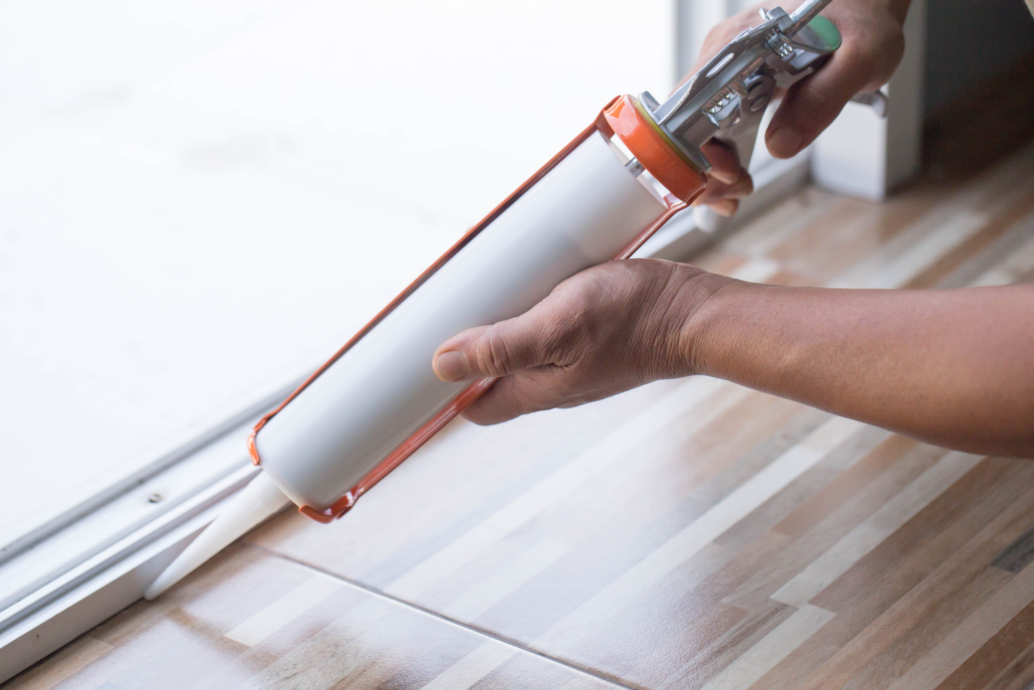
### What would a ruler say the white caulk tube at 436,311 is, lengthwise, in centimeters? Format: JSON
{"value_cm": 28.0}

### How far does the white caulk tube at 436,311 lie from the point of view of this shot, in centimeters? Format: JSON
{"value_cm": 64.1}

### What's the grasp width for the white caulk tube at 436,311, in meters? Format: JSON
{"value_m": 0.047}

